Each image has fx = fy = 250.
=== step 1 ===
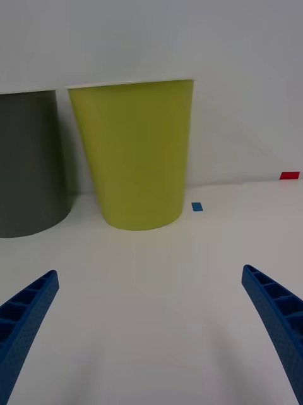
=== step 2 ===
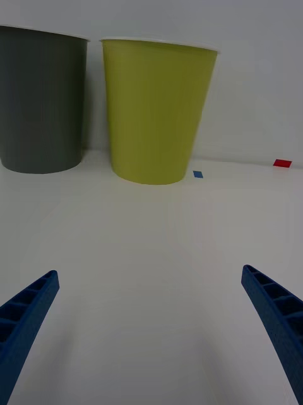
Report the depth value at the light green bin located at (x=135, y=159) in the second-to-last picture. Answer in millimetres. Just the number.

360

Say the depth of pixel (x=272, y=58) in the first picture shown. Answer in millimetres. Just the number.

469

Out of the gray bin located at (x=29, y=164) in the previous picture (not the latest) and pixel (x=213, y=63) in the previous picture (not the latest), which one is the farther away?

pixel (x=213, y=63) in the previous picture (not the latest)

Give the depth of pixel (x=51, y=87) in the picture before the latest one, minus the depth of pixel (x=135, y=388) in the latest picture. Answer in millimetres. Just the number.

302

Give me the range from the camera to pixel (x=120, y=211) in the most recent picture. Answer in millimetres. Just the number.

376

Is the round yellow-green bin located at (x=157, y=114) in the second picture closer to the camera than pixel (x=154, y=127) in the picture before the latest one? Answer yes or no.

No.

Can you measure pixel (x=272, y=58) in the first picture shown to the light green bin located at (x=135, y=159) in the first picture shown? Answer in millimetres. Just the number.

348

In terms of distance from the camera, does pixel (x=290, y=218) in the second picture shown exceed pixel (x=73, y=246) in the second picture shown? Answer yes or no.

Yes.

